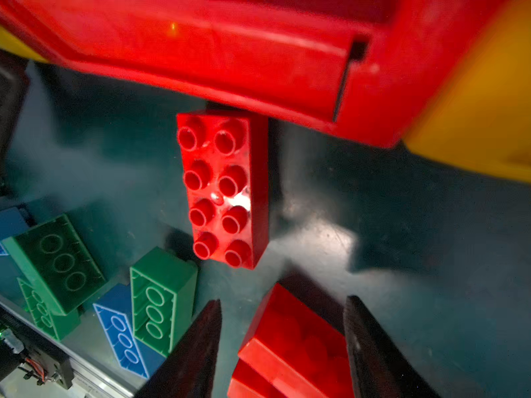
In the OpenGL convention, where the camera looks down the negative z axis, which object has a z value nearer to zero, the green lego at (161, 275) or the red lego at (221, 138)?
the red lego
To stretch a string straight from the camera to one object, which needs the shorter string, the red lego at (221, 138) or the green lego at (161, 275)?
the red lego
